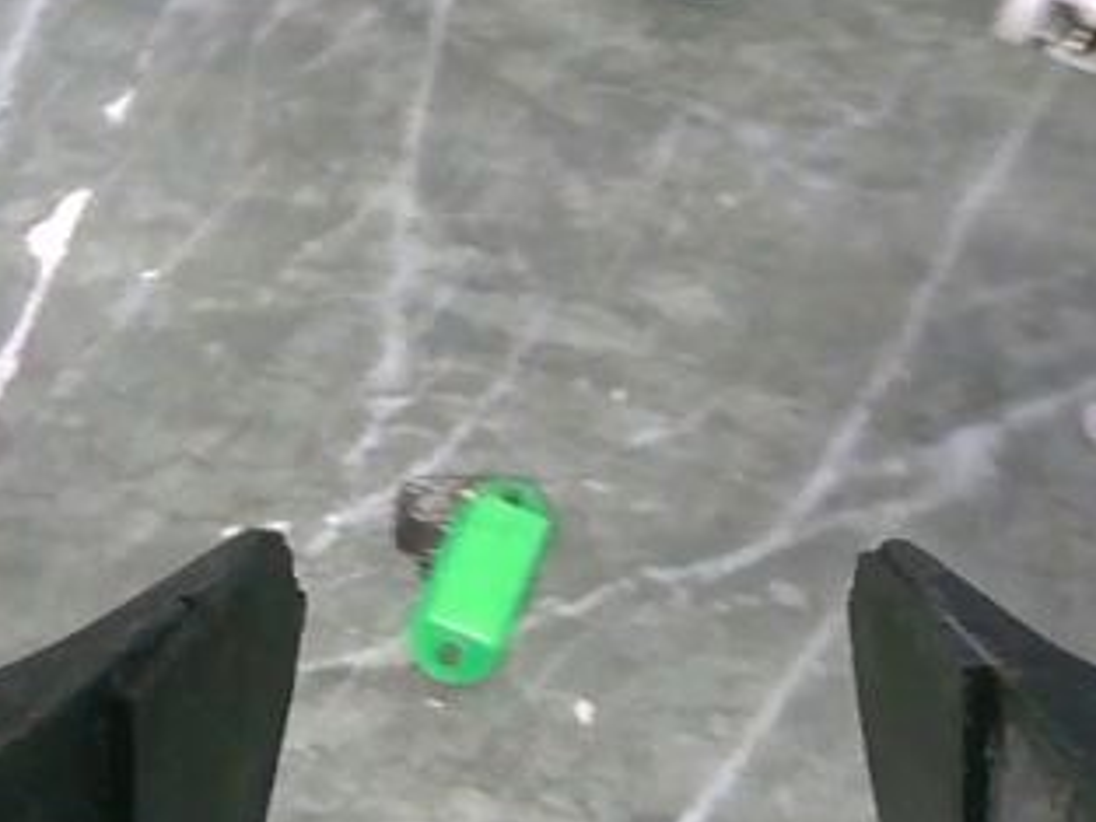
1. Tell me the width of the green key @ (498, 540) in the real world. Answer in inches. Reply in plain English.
In reality, the green key @ (498, 540) is 0.9 in wide.
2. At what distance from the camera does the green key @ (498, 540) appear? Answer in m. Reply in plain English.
The green key @ (498, 540) lies at roughly 0.320 m from the camera.
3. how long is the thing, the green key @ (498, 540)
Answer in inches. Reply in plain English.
Along its longest axis, the green key @ (498, 540) measures 1.9 in.
